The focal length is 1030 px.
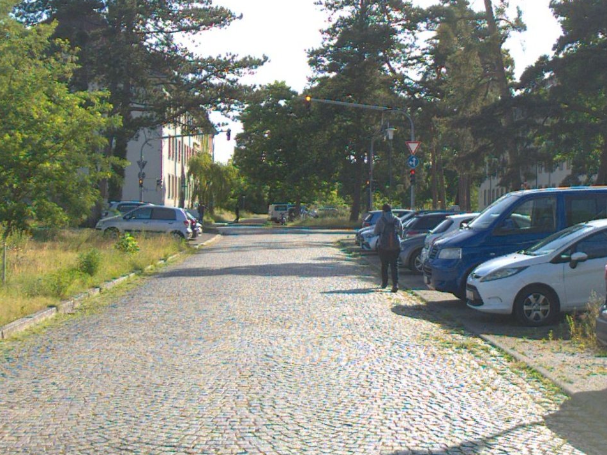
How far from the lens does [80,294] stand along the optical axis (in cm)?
1784

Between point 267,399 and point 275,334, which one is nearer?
point 267,399

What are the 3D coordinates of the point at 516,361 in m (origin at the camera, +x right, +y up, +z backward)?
(2.35, -1.41, -11.40)

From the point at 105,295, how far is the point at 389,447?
1329cm

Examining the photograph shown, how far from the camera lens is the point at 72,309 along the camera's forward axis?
16.6 metres

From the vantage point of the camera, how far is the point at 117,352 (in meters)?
11.2

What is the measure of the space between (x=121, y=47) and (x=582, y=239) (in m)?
45.8

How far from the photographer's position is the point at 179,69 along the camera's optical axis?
58.5 metres

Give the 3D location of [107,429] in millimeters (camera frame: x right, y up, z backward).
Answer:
(-1343, -1324, -7108)

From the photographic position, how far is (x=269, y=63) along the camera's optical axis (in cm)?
6206

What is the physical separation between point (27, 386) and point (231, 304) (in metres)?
7.66

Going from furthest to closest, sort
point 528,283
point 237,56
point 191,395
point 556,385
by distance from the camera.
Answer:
point 237,56 → point 528,283 → point 556,385 → point 191,395

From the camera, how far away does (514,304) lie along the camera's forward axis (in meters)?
14.8

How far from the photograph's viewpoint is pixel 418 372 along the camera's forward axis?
992 cm

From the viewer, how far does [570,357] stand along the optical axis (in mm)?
11625

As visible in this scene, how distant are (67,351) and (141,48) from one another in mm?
49404

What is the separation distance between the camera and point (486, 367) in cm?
1068

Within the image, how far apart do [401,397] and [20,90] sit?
30.6 m

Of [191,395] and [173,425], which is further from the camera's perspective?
[191,395]

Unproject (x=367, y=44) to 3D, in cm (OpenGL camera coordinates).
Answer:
(493, 1345, -7948)

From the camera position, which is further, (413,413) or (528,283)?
(528,283)

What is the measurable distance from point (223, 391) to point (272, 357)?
2.06 m

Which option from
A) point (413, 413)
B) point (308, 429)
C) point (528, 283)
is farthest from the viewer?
point (528, 283)
